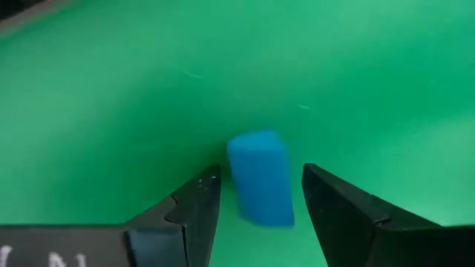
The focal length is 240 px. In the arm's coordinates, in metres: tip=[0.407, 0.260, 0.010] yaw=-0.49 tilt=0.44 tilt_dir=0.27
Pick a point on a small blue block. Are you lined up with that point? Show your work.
Small blue block: at (259, 178)
Where the gripper would land: (261, 177)
Error right in the picture ≈ -0.005 m
Error up in the picture ≈ 0.002 m
Picture right, in the arm's axes = (cos(yaw), sin(yaw)) = (cos(-0.49), sin(-0.49)) = (0.882, -0.471)
Picture up, in the arm's axes = (-sin(yaw), cos(yaw)) = (0.471, 0.882)
Move = error right · picture right + error up · picture up = -0.005 · (0.882, -0.471) + 0.002 · (0.471, 0.882) = (-0.003, 0.004) m
Target = tip + move = (0.407, 0.260) + (-0.003, 0.004) = (0.404, 0.264) m
Length of the move = √((-0.003)² + 0.004²) = 0.005 m
Lined up (within 0.02 m)? 0.005 < 0.02, so yes
